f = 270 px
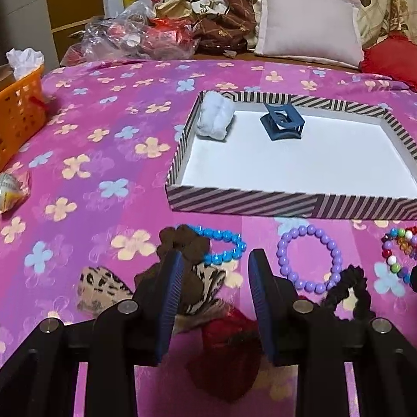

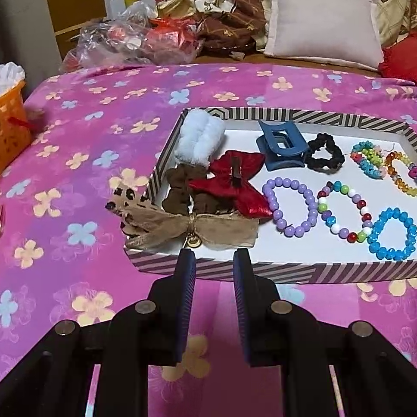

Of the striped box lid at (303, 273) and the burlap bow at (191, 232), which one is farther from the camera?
burlap bow
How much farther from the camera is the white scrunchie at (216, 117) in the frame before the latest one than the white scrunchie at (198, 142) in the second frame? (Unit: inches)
2.3
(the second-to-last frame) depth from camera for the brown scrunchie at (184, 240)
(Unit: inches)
8.6
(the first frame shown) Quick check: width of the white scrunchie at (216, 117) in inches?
1.8
